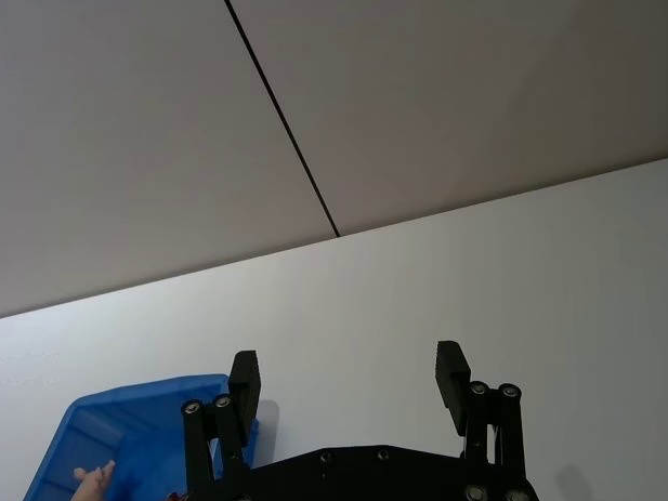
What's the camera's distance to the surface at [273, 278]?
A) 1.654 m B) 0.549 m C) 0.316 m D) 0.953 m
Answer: B) 0.549 m
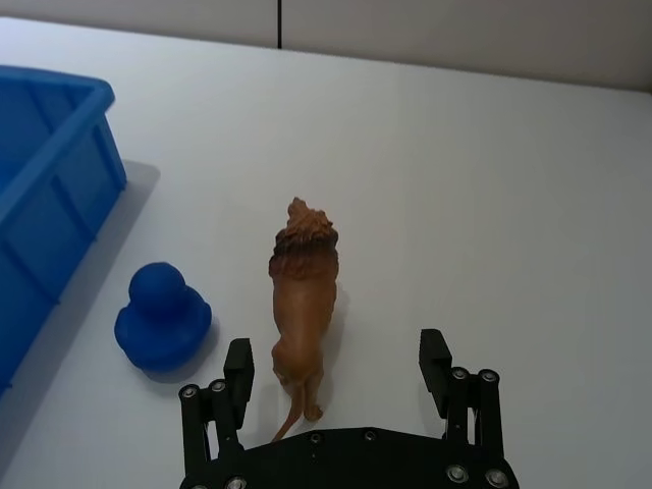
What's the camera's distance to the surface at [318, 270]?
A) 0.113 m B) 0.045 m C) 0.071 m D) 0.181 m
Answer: D) 0.181 m
